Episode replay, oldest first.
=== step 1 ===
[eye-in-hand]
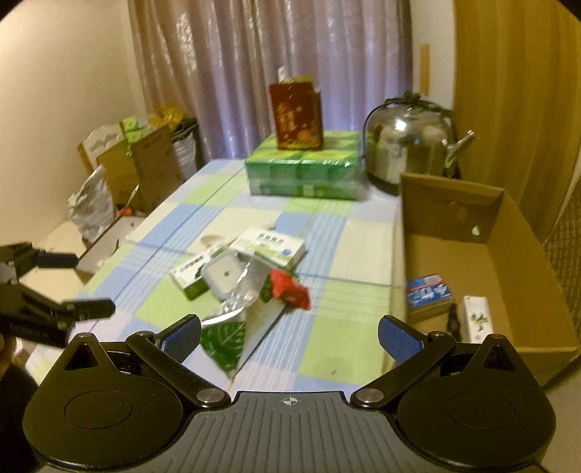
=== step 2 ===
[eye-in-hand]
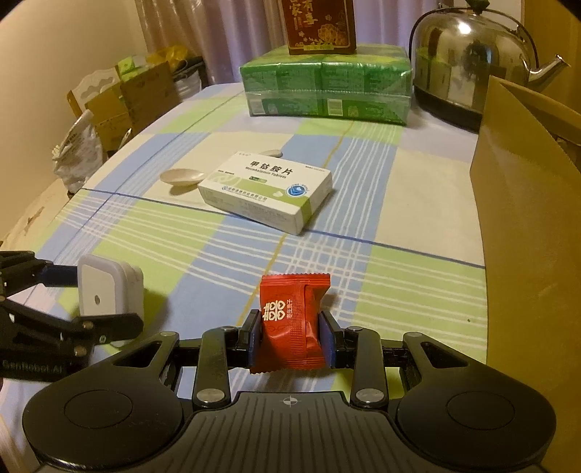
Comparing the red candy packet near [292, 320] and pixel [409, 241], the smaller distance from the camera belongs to the red candy packet near [292, 320].
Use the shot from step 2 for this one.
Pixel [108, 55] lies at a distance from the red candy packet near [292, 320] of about 1.941 m.
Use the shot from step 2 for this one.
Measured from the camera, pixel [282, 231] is 0.239 m away.
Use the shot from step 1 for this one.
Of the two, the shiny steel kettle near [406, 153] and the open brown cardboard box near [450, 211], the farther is the shiny steel kettle.
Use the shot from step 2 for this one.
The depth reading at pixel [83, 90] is 0.884 m.
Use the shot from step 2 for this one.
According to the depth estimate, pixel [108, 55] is 1.083 m from the camera.
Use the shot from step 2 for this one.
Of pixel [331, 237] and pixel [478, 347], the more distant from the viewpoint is pixel [331, 237].
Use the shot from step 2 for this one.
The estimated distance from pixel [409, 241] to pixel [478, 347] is 0.106 m.
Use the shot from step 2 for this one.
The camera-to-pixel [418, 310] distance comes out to 0.173 m.
